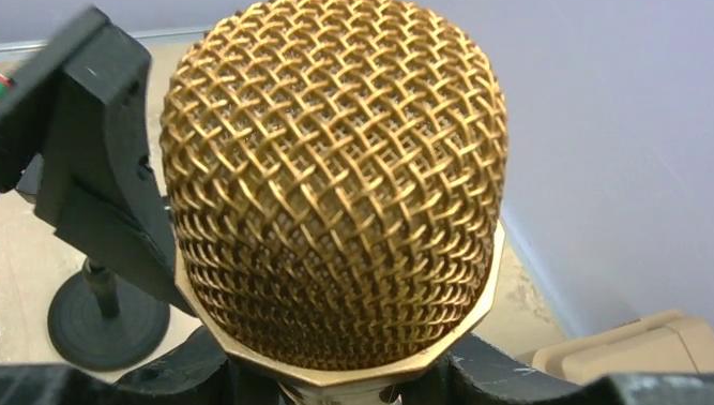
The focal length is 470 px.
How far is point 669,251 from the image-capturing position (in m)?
0.555

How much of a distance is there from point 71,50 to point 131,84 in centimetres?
1.5

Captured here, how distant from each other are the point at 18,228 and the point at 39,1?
0.973ft

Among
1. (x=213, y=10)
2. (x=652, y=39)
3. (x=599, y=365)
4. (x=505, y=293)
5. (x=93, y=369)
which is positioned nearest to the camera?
(x=599, y=365)

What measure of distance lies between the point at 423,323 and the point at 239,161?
0.124 feet

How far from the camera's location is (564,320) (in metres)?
0.674

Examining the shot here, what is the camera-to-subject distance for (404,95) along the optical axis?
6.5 centimetres

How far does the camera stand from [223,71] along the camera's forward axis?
68 mm

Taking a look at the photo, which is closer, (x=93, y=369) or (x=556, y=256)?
(x=93, y=369)

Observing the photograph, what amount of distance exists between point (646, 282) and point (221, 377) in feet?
2.107

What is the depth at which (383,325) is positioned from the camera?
0.070 meters

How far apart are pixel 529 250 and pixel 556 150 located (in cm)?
15.9

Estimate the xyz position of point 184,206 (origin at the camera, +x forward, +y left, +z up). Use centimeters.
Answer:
(6.8, 2.5, -0.1)

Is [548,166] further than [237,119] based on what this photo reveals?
Yes

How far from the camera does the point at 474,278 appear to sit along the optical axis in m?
0.077

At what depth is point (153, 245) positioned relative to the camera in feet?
0.527

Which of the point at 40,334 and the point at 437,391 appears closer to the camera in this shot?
the point at 437,391

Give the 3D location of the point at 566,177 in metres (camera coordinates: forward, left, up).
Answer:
(0.640, -0.285, 0.033)

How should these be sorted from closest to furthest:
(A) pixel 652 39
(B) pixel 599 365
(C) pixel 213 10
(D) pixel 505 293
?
1. (B) pixel 599 365
2. (A) pixel 652 39
3. (D) pixel 505 293
4. (C) pixel 213 10

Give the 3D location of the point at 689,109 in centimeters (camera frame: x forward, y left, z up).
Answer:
(50.8, -35.5, 9.8)

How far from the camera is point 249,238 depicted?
0.063 m

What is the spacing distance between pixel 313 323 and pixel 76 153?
0.099 metres

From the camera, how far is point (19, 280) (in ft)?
1.435
